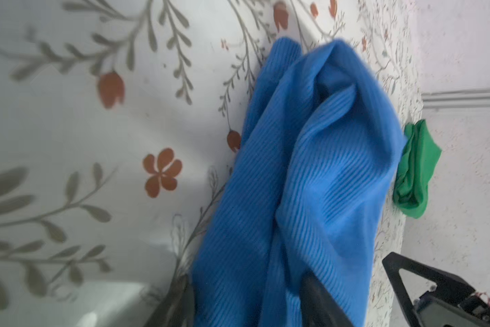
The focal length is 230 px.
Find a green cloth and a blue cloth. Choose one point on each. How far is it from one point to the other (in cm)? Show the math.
Green cloth: at (422, 152), depth: about 43.7 cm
Blue cloth: at (279, 211), depth: about 9.1 cm
Difference across the image: about 31.8 cm
Depth difference = 43.7 - 9.1 = 34.6 cm
Total distance = sqrt(difference across the image^2 + depth difference^2) = sqrt(31.8^2 + 34.6^2) = 47.0 cm
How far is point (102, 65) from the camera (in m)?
0.07
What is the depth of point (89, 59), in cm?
6.6
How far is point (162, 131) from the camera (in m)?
0.08
